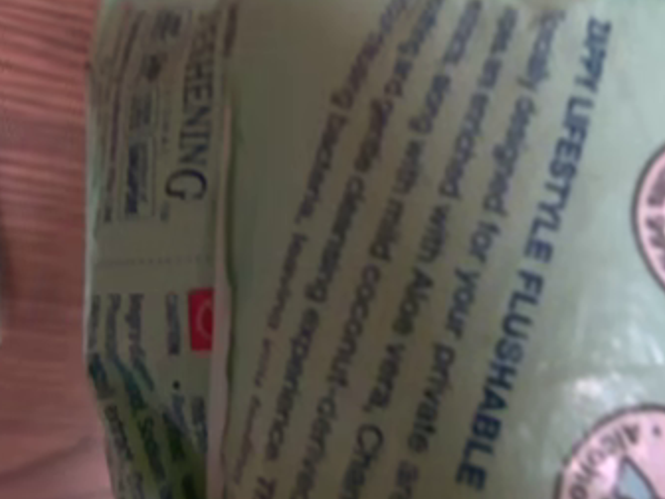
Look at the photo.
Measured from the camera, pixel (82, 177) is 17.2 cm away.
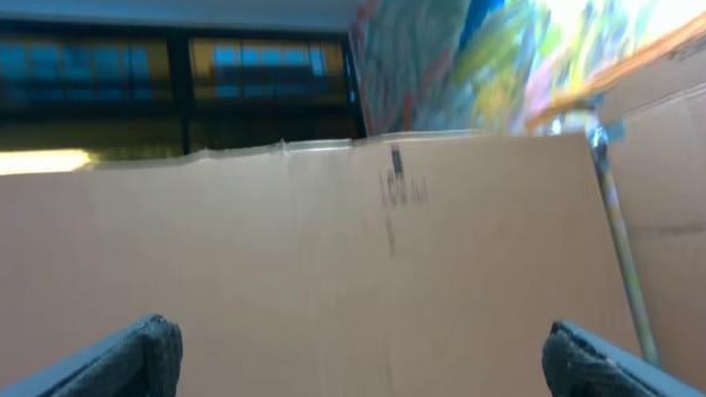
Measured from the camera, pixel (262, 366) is 69.2 cm away.
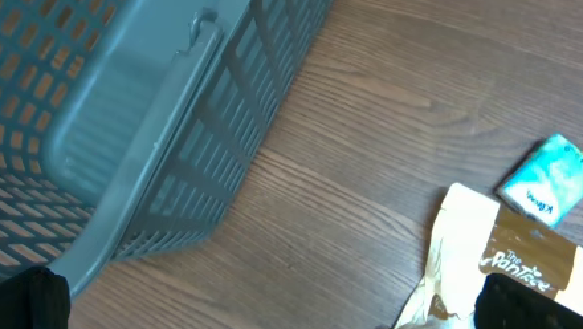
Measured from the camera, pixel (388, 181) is 44.1 cm away.
